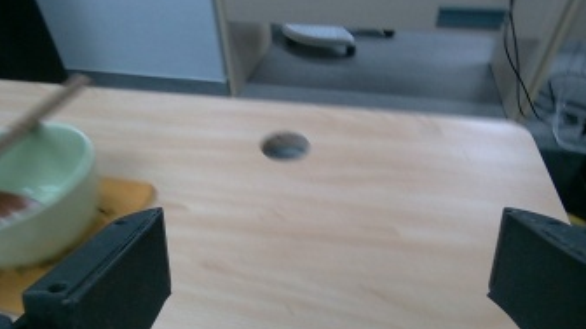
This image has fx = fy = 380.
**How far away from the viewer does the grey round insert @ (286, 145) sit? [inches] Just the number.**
15

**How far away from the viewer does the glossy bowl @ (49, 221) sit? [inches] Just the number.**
10

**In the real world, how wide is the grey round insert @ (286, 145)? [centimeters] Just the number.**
5

